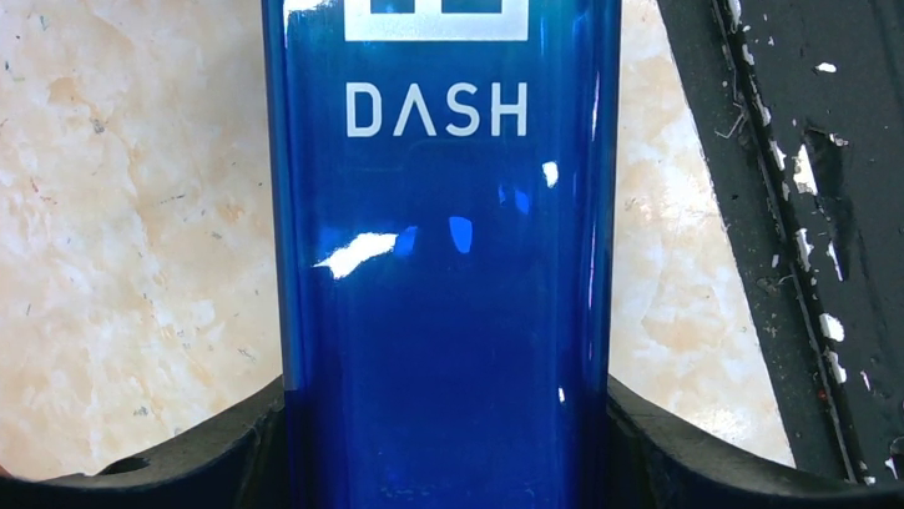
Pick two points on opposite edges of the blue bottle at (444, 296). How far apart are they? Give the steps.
Real size ≈ 5.7 cm
Edges: (281, 296), (609, 296)
Size in the image = 609 - 281 = 328 px
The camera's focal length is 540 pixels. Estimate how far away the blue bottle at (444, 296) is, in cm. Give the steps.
Depth = focal length × real size / size in the image = 540 × 5.7 / 328 = 9.4 cm
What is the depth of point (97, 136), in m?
0.275
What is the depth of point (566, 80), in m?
0.086
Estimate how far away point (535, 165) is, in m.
0.088
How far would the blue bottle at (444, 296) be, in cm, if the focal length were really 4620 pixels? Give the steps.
Depth = focal length × real size / size in the image = 4620 × 5.7 / 328 = 80.3 cm
